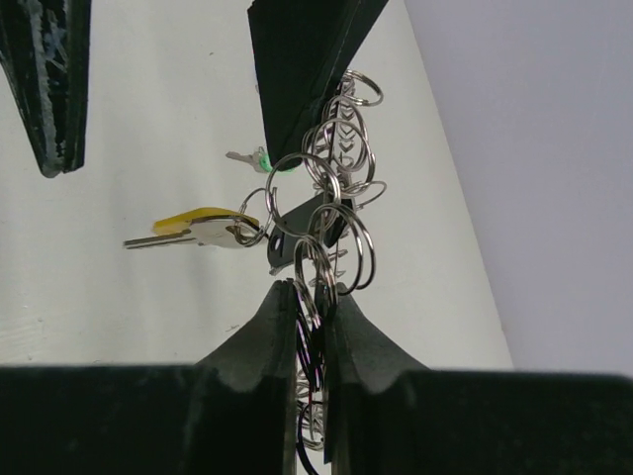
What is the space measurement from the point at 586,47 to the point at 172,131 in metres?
0.54

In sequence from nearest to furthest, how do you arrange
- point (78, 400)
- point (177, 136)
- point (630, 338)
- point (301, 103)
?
point (78, 400), point (301, 103), point (177, 136), point (630, 338)

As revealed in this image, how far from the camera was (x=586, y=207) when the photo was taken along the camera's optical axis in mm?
585

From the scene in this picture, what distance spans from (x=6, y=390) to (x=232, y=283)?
1.283 feet

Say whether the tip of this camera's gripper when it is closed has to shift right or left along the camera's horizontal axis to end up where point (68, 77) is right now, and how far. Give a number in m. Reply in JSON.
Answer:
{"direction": "left", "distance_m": 0.056}

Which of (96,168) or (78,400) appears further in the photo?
(96,168)

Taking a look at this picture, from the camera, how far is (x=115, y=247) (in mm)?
361

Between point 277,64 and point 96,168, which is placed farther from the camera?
point 96,168

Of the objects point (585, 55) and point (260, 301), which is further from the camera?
point (585, 55)

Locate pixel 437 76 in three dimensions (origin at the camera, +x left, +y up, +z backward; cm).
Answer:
(-21.1, 27.9, -74.2)

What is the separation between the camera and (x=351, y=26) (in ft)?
0.45

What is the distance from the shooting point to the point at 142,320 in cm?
35.8

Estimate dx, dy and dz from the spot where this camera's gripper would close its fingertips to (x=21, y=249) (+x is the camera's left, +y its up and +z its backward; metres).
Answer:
(0.222, 0.010, -0.170)

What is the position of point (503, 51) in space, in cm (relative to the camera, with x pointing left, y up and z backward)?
(-28.6, 28.3, -65.0)

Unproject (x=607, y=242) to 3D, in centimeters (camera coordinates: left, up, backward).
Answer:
(-39.0, -0.7, -56.8)

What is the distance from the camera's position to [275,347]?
0.09 metres

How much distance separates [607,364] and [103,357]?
621 mm

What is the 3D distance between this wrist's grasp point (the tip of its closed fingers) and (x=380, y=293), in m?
0.40

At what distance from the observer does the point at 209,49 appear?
48.1cm

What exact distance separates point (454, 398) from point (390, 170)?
0.60m

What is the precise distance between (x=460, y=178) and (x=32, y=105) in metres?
0.70

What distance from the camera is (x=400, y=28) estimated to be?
745 mm

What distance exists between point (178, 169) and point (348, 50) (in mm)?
311

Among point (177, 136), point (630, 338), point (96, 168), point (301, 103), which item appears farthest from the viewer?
point (630, 338)

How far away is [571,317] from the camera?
609 millimetres

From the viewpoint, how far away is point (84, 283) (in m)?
0.34

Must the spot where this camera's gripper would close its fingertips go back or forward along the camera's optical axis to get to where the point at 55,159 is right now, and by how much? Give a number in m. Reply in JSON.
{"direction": "back", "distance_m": 0.041}
